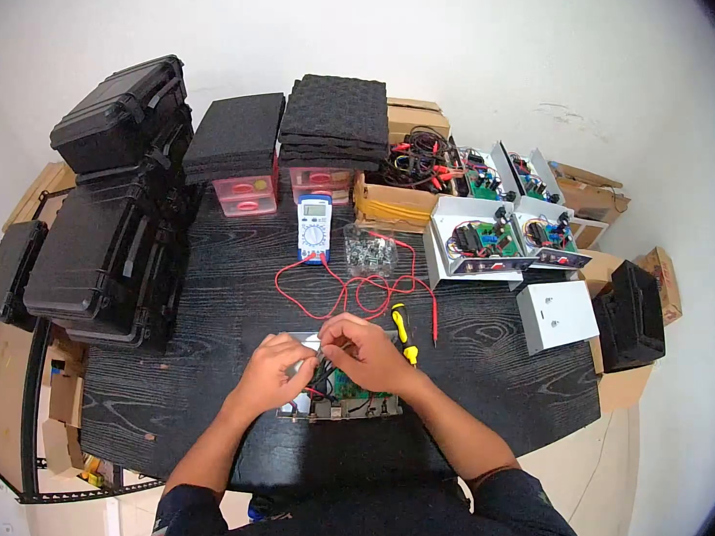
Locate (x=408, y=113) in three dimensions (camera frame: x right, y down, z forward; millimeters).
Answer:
(196, -551, 960)

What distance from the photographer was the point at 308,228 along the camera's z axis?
1.916 feet

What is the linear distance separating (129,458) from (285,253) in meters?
0.569

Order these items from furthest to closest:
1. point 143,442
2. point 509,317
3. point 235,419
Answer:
point 509,317 > point 143,442 > point 235,419

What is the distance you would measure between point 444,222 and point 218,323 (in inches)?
19.66

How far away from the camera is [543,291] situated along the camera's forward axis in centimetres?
56.2

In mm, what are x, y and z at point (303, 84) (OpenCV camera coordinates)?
(-112, -419, 578)

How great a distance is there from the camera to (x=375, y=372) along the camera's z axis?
0.374 metres

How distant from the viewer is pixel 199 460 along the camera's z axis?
31.9 cm

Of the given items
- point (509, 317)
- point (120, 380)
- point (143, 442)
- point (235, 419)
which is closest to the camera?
point (235, 419)

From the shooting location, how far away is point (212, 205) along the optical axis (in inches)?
26.81

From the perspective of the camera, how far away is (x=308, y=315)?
0.564 m

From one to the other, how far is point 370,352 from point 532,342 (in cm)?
39.7

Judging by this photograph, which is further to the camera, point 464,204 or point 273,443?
point 464,204

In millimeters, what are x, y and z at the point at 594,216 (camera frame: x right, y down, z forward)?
(1479, -307, 1382)

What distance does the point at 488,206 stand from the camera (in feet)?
2.063

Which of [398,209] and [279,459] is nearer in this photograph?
[279,459]

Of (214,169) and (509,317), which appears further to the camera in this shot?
(509,317)

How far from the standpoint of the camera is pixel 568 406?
492mm

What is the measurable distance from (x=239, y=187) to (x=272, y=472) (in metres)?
0.583

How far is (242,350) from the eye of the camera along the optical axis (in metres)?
0.514

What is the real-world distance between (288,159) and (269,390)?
0.415 m

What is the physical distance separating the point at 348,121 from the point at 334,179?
15.4 centimetres
